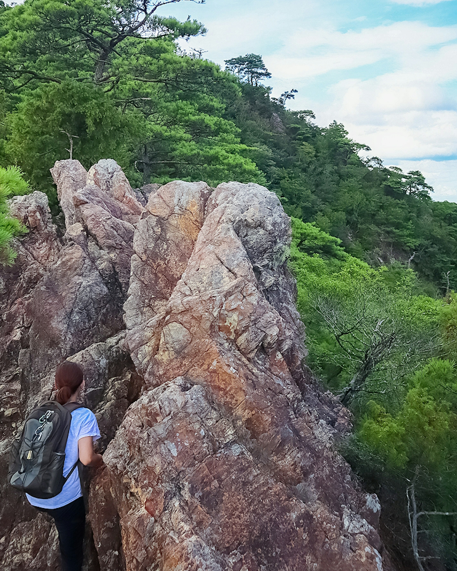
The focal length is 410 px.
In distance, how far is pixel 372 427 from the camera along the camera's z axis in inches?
249

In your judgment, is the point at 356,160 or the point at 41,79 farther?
the point at 356,160

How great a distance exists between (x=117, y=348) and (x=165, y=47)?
14265 millimetres

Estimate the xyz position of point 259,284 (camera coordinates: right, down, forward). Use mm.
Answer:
(472, -5, 6359)

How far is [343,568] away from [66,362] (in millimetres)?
3489

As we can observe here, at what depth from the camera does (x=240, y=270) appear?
5934 millimetres

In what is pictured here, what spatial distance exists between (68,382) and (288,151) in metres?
38.7

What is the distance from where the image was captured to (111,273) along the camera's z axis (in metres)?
7.49

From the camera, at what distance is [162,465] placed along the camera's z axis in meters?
4.41

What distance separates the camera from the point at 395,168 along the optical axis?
4364 cm

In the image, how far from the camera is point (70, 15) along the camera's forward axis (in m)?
14.7

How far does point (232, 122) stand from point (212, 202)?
51.6 ft

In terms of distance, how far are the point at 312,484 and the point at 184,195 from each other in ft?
16.4

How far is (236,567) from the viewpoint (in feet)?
13.1

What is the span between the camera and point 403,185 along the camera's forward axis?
1660 inches

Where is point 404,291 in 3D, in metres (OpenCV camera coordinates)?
(5.75, 0.21, 13.75)

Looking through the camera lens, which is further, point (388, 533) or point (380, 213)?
point (380, 213)

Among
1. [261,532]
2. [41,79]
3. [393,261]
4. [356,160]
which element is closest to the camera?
[261,532]

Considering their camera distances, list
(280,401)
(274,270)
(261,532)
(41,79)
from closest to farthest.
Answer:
(261,532) < (280,401) < (274,270) < (41,79)

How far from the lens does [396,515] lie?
19.5 feet

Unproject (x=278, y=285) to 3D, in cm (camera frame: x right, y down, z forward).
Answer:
(83, 1, 695)

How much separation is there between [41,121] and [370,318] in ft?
33.8

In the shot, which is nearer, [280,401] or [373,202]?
[280,401]
